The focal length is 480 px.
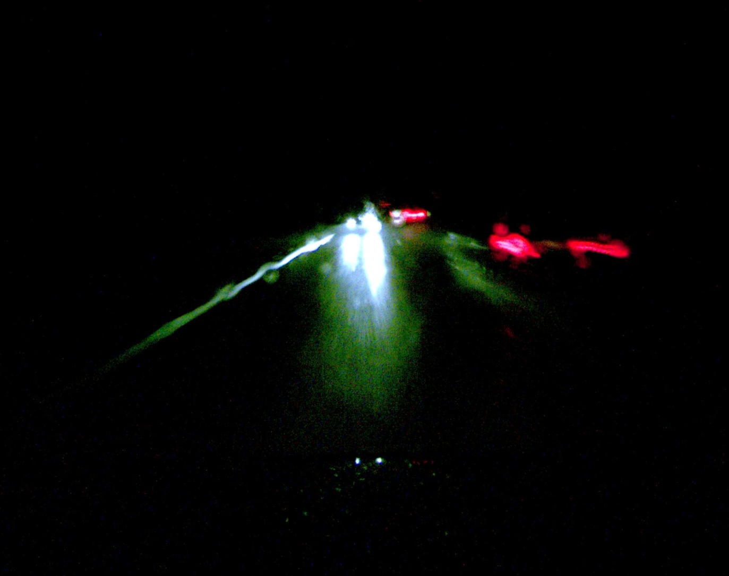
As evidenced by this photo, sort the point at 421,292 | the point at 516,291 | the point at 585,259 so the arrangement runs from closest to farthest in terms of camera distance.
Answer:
the point at 585,259 → the point at 516,291 → the point at 421,292

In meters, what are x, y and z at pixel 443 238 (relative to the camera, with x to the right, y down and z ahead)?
(4.20, -2.63, 25.62)

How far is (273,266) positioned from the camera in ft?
44.1

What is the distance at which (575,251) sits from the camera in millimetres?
6347

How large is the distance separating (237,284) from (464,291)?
15.2ft

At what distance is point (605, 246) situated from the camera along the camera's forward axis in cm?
617

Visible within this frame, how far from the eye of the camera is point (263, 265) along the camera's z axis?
13.1 m

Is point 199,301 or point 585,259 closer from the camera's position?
point 585,259

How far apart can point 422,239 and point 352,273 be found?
1283 centimetres

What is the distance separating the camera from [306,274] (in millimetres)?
12760

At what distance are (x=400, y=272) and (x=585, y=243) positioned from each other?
6482 mm

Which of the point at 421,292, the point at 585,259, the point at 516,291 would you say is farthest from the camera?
the point at 421,292

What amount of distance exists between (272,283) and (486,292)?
194 inches

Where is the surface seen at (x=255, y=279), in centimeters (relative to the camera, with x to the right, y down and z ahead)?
(-255, -19, 1132)

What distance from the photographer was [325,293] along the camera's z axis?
9.70 meters

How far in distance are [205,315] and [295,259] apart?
29.2 ft

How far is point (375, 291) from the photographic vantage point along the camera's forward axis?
979 centimetres

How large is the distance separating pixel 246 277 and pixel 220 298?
8.07 feet

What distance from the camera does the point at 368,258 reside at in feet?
52.4

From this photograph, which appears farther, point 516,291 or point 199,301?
point 199,301

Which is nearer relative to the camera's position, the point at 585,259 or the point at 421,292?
the point at 585,259

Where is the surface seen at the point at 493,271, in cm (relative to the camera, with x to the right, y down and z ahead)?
(214, -28, 812)

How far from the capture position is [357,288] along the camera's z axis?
10.4 meters
